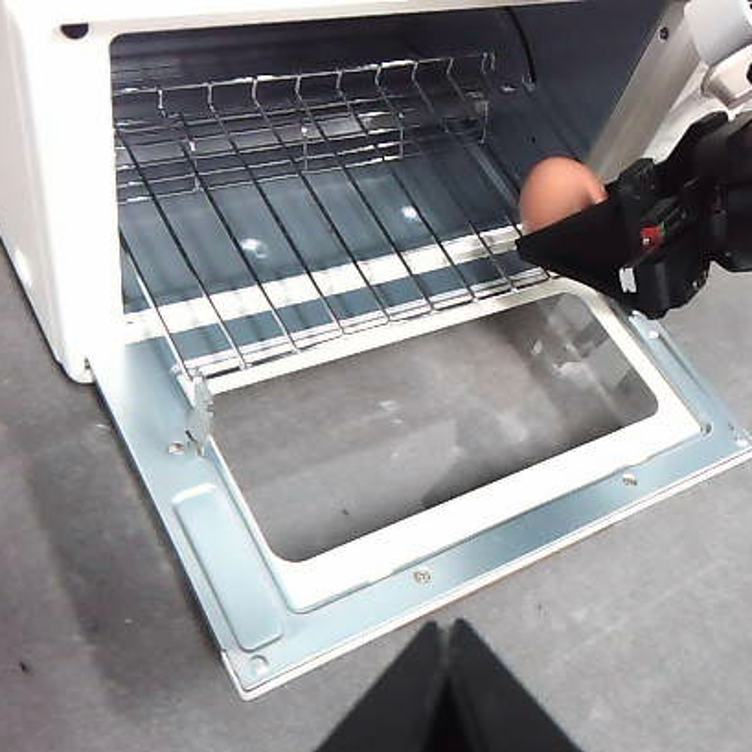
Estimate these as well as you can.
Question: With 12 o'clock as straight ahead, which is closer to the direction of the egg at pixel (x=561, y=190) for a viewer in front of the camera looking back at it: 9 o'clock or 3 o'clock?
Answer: 9 o'clock.

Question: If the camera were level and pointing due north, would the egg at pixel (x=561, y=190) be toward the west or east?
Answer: East.

